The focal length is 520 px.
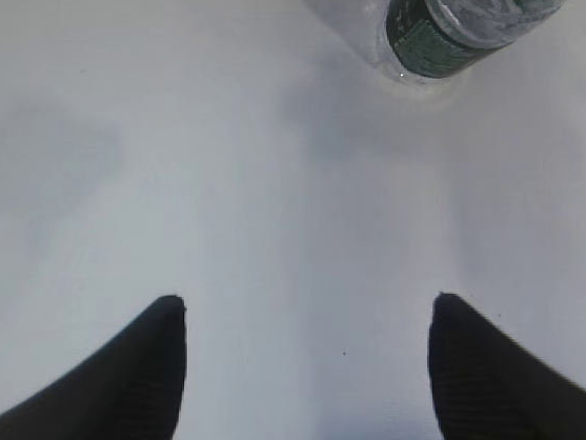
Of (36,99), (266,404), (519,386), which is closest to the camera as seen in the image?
(519,386)

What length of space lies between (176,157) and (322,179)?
0.084 m

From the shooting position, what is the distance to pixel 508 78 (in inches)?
12.41

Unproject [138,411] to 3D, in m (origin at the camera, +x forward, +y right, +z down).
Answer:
(0.090, -0.026, 0.032)

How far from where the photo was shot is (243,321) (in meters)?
0.296

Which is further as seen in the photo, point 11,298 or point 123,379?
point 11,298

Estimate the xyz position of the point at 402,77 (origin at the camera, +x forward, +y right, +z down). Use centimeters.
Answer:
(29.0, 6.2, -8.1)

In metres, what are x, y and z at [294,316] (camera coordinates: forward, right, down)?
(0.300, 0.001, 0.055)

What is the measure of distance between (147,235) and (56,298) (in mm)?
57

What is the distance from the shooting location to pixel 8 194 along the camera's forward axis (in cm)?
27.6

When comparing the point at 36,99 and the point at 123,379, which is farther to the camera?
the point at 36,99

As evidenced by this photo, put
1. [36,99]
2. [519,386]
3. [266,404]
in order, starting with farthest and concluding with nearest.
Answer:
[266,404] → [36,99] → [519,386]

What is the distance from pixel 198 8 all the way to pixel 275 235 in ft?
0.441

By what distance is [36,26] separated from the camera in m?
0.276

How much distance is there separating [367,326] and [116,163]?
170 millimetres

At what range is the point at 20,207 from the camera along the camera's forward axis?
0.277m

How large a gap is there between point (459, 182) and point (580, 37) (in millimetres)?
122

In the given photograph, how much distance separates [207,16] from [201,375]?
0.657ft

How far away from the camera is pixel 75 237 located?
11.09 inches

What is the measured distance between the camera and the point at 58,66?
0.278m

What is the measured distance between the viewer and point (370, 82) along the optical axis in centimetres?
30.3

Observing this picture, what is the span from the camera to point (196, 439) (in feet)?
0.963

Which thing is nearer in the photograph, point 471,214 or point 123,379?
point 123,379
